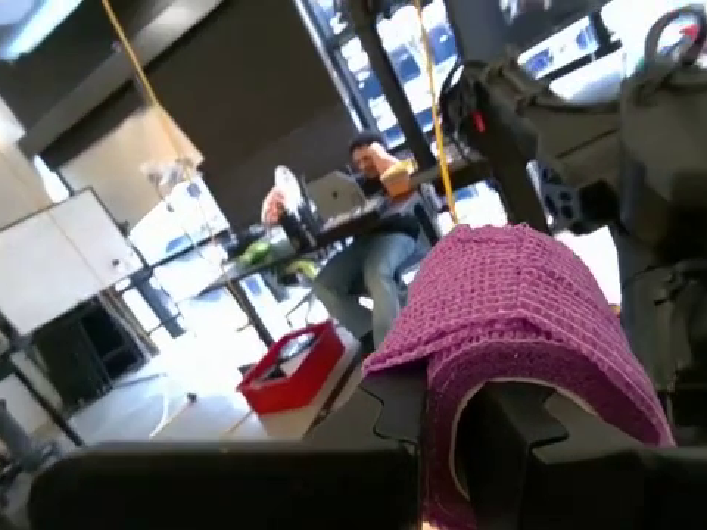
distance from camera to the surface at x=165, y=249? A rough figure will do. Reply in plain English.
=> Roughly 14 feet from the viewpoint.
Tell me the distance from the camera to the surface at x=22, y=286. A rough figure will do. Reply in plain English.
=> Around 13 feet.
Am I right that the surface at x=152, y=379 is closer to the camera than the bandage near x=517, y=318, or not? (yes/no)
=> No
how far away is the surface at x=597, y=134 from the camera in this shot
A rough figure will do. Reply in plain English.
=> Somewhere near 1 foot.
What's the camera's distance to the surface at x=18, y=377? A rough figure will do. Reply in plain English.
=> 10 feet.
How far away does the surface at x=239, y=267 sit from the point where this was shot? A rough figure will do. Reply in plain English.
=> Maybe 9 feet.
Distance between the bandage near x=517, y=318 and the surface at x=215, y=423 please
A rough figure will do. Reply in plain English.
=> approx 10 feet
